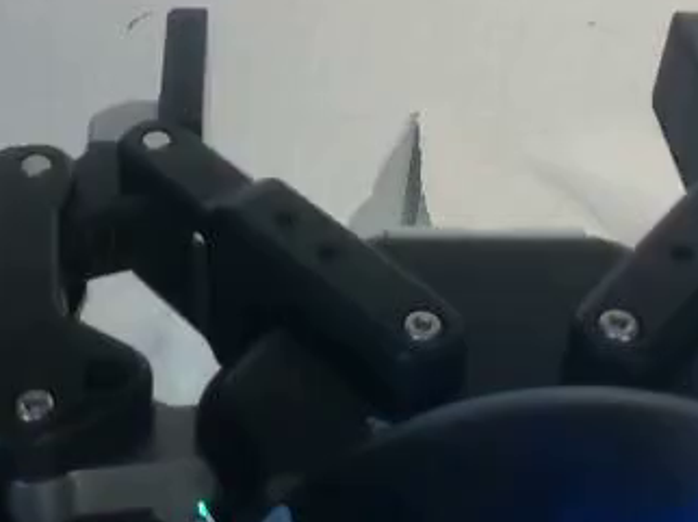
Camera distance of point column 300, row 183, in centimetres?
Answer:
72.9 cm
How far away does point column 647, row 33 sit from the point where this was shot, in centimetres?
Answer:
64.9 cm
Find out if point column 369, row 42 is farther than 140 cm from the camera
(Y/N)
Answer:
N
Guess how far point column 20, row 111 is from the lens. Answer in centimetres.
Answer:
69.2 cm
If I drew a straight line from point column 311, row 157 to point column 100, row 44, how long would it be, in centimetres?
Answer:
13.1 cm
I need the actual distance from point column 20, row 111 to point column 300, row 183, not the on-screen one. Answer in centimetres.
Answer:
15.7 cm
